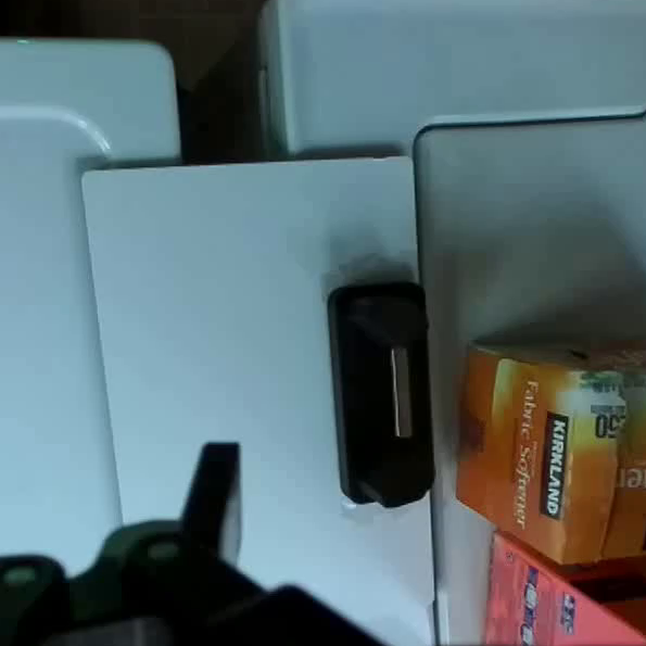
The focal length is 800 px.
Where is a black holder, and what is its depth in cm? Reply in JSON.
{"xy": [379, 393], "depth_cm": 49.6}
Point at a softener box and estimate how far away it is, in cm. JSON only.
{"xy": [544, 460], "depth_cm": 44.2}
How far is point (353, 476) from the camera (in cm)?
49.9
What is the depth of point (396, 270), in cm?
50.2
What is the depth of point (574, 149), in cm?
53.1
